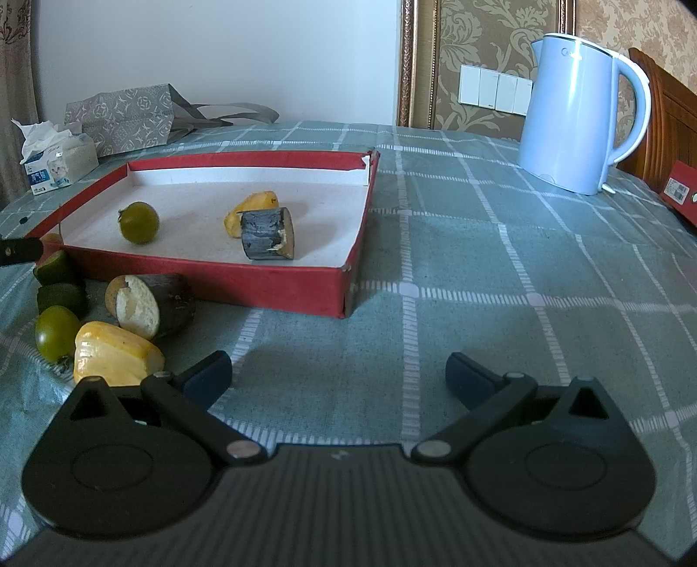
Quick check: how far is the dark eggplant chunk at pixel (266, 235) from the green tomato at pixel (140, 222) (cm)?
12.1
Quick check: how far is the green checked tablecloth at pixel (501, 283) from the blue kettle at pixel (580, 114) (cm)?
33.6
Quick check: how far is the red tray at pixel (217, 272) from pixel (432, 38) (cm)?
64.3
